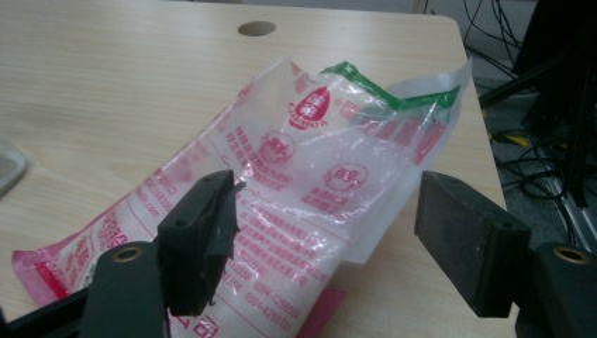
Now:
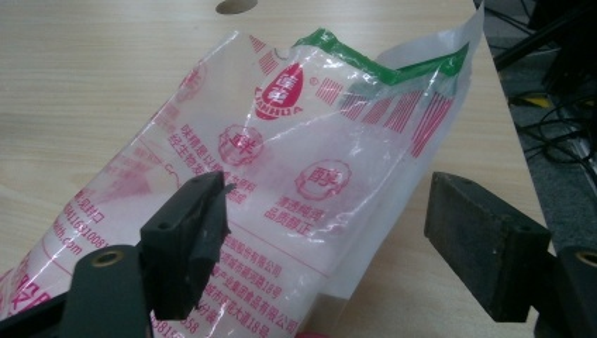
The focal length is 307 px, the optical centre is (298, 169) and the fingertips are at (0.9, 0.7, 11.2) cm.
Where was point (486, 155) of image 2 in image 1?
[468, 174]
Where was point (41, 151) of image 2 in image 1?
[79, 141]
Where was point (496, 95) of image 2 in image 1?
[479, 127]
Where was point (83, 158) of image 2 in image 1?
[118, 150]
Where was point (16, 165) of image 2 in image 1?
[56, 151]
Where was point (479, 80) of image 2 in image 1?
[466, 114]
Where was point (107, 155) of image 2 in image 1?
[142, 149]
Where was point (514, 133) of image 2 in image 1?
[492, 160]
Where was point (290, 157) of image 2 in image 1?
[318, 159]
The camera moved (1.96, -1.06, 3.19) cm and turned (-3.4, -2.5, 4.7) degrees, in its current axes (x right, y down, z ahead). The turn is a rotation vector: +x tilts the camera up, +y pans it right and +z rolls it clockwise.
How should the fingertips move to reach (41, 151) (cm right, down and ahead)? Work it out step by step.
In image 1: (79, 141)
Lens distortion: small
With the camera's turn undone = (79, 141) rotated by (3.4, 2.5, -4.7) degrees = (95, 141)
Disparity in x = 95 - 41 = 54 px
Pixels from centre = 95 - 298 = -203 px
Depth = (focal length * move right - pixels from centre * move ahead) / disparity = (307 * 1.96 - (-203) * 3.19) / 54 = (601.72 - (-647.57)) / 54 = 1249.29 / 54 = 23.1 cm
Right of the camera: about -19.5 cm
Down from the camera: about -1.3 cm
Offset = (right, down, depth) - fingertips = (-19.5, -1.3, 23.1) - (0.9, 0.7, 11.2) = (-20.4, -2.0, 11.9) cm
Between the fingers? no
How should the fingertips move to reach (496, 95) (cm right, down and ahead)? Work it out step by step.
In image 1: (479, 127)
Lens distortion: small
With the camera's turn undone = (479, 127) rotated by (3.4, 2.5, -4.7) degrees = (495, 91)
Disparity in y = 91 - 95 = -4 px, too small to triangulate
Estimated depth: about 21.0 cm
Right of the camera: about 13.7 cm
Down from the camera: about -5.1 cm
Offset = (right, down, depth) - fingertips = (13.7, -5.1, 21.0) - (0.9, 0.7, 11.2) = (12.8, -5.8, 9.8) cm
Between the fingers? no
